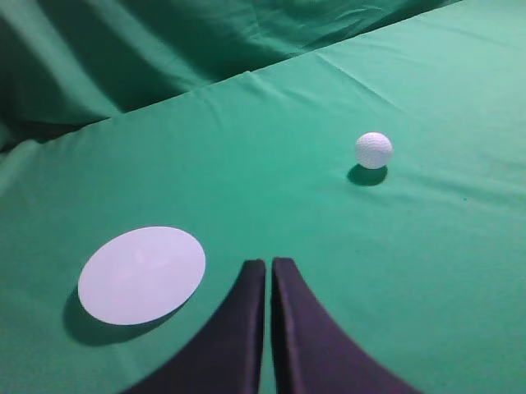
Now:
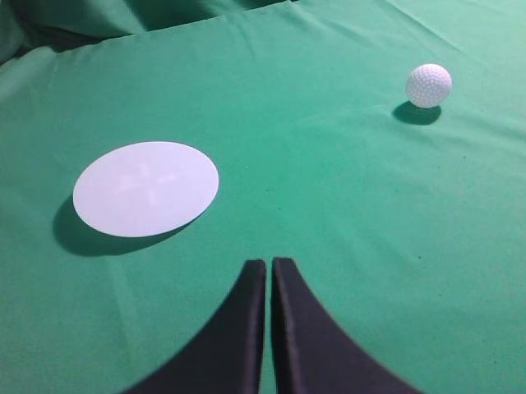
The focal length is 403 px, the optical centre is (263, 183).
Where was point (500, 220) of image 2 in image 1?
[442, 268]
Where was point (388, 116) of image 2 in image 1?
[343, 179]
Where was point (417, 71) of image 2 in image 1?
[361, 139]
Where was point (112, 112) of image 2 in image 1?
[101, 200]
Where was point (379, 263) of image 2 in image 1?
[347, 320]
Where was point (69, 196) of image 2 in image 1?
[74, 290]
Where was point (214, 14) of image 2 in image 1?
[182, 90]
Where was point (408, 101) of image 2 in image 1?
[358, 164]
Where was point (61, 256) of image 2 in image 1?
[74, 349]
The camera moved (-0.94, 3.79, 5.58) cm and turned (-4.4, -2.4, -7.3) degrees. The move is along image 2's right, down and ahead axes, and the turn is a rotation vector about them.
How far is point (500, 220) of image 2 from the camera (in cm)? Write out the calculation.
Match in image 1: (442, 268)
Lens distortion: small
Corrected for the turn = (442, 268) rotated by (4.4, 2.4, 7.3) degrees = (449, 261)
Shift in x = 449 - 500 = -51 px
Pixels from centre = 449 - 263 = 186 px
Depth = (focal length × move right - pixels from centre × move ahead) / shift = (403 × (-0.94) - 186 × 5.58) / (-51) = (-378.82 - 1037.88) / (-51) = -1416.7 / (-51) = 27.8 cm
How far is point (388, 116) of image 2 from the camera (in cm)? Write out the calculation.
Match in image 1: (343, 179)
Lens distortion: small
Corrected for the turn = (343, 179) rotated by (4.4, 2.4, 7.3) degrees = (363, 159)
Shift in y = 159 - 116 = 43 px
Pixels from centre = 159 - 183 = -24 px
Depth = (focal length × move down - pixels from centre × move ahead) / shift = (403 × 3.79 - (-24) × 5.58) / 43 = (1527.37 - (-133.92)) / 43 = 1661.29 / 43 = 38.6 cm
